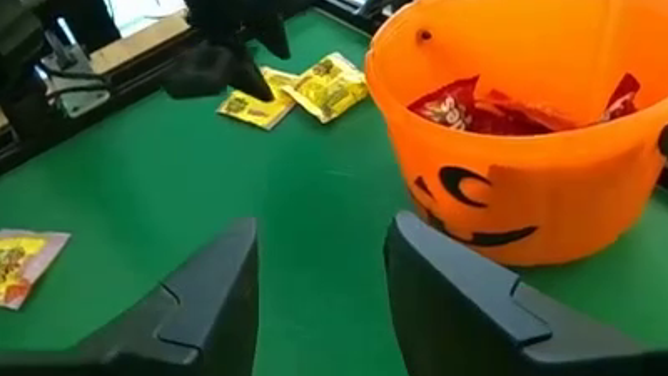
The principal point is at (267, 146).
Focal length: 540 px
Q1. Provide the 3D position vector of the yellow packet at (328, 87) in the camera's frame, axes x right, y down, z forward, in cm.
A1. (5.2, -5.6, 54.1)

